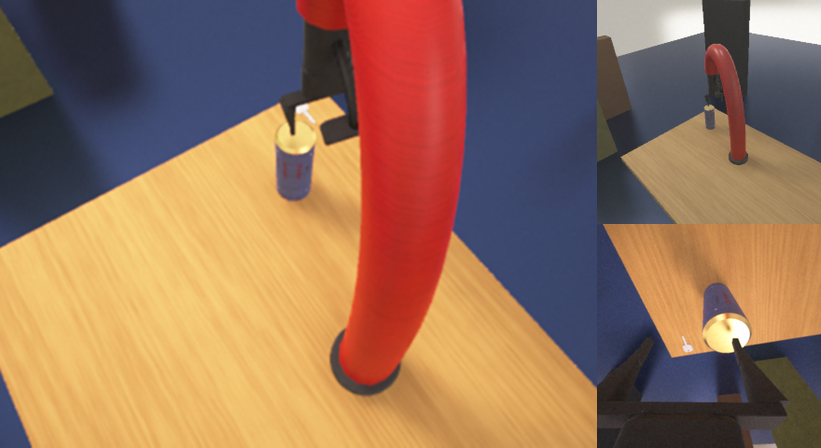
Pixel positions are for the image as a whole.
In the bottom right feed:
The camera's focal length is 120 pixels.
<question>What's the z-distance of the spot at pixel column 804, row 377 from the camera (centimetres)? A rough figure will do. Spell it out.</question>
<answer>one hundred ninety-two centimetres</answer>
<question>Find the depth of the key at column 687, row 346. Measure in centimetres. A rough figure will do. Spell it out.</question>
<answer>thirty-one centimetres</answer>
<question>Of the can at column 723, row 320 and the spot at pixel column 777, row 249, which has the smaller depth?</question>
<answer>the can at column 723, row 320</answer>
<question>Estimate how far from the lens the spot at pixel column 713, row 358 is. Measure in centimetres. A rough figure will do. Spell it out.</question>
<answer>one hundred sixty-two centimetres</answer>
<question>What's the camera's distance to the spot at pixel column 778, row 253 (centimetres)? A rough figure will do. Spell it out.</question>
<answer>nineteen centimetres</answer>
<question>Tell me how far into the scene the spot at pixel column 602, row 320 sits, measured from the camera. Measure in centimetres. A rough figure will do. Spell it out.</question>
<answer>one hundred twenty-one centimetres</answer>
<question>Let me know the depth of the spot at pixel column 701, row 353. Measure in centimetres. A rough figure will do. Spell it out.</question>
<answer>one hundred fifty-seven centimetres</answer>
